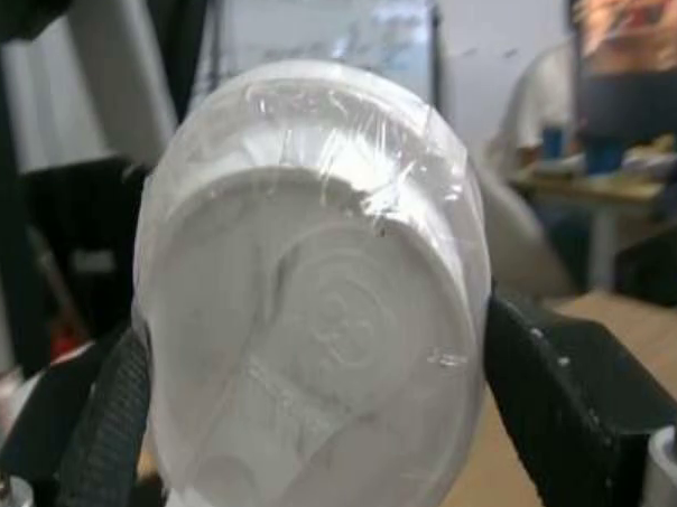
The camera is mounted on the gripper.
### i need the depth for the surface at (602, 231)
Looks like 1581 millimeters.

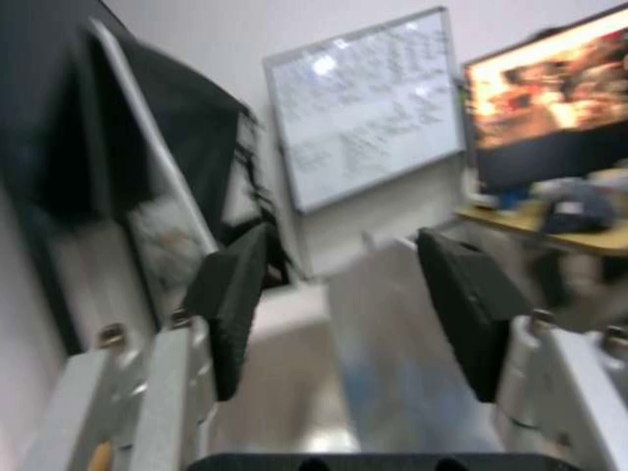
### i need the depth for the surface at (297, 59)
Looks like 2395 millimeters.

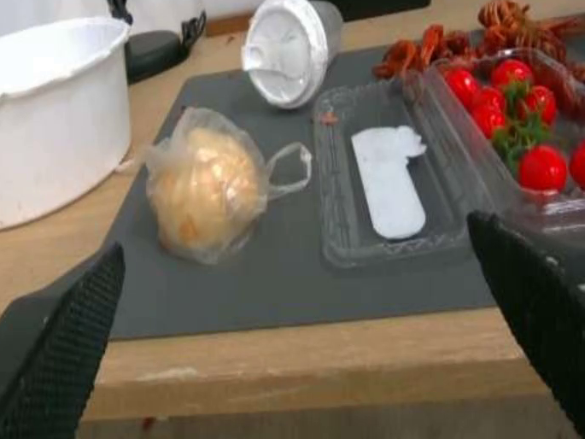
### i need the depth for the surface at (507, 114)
Looks like 346 millimeters.

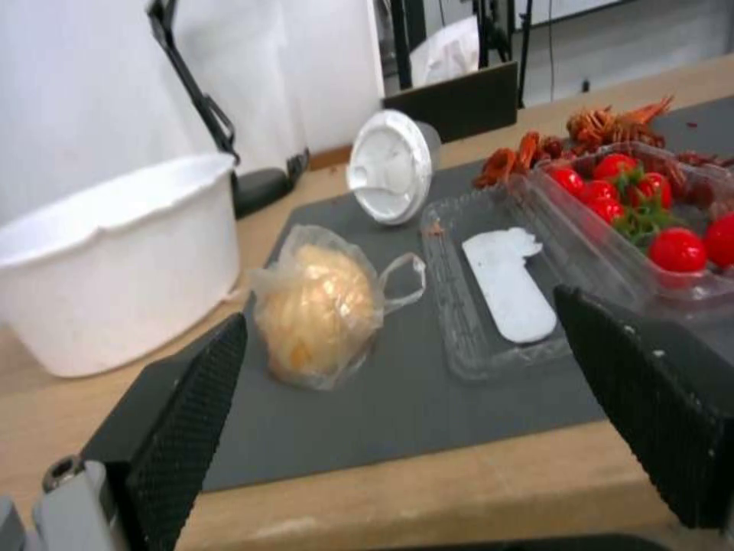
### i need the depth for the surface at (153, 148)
Looks like 782 millimeters.

